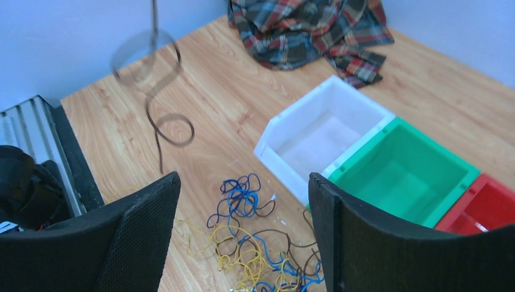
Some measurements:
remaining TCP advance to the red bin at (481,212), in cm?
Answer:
7.3
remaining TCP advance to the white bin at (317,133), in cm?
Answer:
23.6
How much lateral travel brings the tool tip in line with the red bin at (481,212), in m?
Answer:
right: 0.306
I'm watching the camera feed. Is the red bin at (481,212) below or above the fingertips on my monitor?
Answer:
below
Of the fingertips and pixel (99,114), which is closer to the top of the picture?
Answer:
pixel (99,114)
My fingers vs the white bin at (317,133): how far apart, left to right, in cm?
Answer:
right: 11.6
